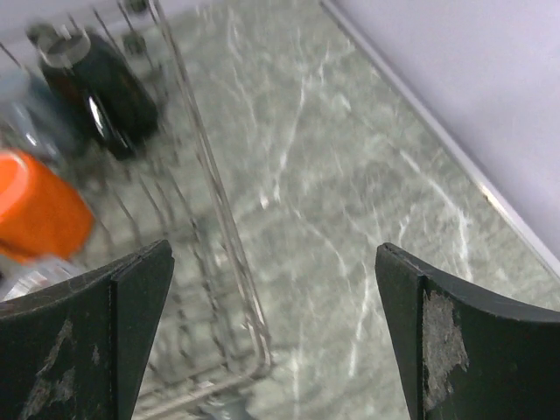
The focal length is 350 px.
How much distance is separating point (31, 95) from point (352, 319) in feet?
1.261

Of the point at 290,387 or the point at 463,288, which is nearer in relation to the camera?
the point at 463,288

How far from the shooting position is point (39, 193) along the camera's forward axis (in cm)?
29.8

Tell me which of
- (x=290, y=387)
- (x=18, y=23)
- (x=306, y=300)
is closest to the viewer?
(x=290, y=387)

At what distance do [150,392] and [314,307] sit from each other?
0.154 metres

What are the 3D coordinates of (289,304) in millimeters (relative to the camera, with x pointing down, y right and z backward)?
(86, 2, -306)

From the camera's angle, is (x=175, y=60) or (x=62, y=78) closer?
(x=62, y=78)

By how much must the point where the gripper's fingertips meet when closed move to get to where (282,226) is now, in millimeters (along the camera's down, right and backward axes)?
(2, -1, -193)

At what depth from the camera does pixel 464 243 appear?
31.3 cm

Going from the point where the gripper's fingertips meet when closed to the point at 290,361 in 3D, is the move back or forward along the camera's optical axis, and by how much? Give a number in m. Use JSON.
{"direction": "forward", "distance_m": 0.134}

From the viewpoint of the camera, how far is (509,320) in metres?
0.065

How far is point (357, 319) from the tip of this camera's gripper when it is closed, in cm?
17.5

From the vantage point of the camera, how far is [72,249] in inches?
13.61

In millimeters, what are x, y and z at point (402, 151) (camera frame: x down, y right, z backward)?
(-60, 124, -367)

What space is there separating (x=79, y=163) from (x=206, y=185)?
16.9cm

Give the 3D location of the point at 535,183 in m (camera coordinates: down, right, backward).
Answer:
(-0.023, 0.233, -0.320)

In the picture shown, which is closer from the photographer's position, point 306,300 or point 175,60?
point 306,300

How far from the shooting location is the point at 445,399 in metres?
0.089

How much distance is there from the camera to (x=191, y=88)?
0.452m

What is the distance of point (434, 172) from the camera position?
35.1 centimetres

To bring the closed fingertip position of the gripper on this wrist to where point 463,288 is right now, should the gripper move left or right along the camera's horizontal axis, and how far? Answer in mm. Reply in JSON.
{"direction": "right", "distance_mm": 52}

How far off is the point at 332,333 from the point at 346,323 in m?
0.014

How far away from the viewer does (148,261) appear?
121 mm

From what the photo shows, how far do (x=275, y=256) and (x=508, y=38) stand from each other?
27.6cm

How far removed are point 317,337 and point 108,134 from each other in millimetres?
277

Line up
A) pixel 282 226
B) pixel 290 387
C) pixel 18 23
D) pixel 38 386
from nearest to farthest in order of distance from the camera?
pixel 38 386
pixel 290 387
pixel 282 226
pixel 18 23

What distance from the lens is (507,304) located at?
8.0cm
